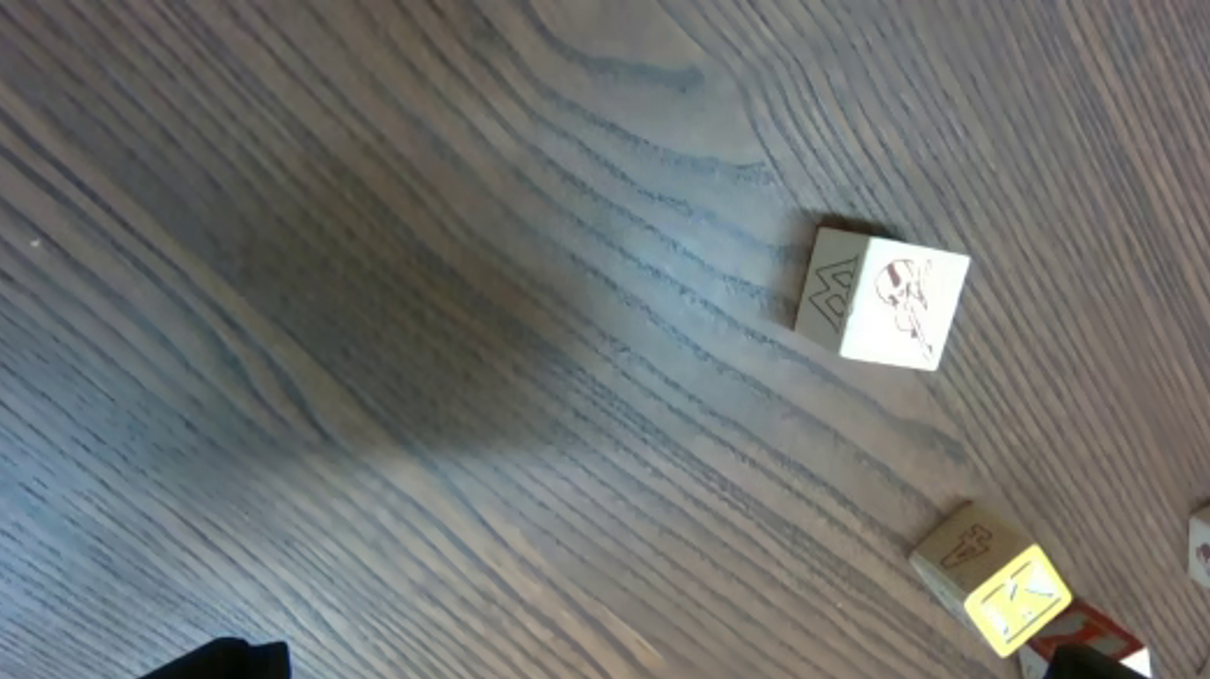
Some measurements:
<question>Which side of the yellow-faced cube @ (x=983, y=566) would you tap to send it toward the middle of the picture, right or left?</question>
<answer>Right</answer>
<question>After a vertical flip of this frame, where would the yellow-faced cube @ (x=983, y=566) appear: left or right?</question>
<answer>Right</answer>
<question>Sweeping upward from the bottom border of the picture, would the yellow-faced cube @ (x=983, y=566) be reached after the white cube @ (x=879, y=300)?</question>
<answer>No</answer>
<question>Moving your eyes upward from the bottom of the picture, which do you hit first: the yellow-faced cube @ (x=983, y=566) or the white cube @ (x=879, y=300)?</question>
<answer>The yellow-faced cube</answer>
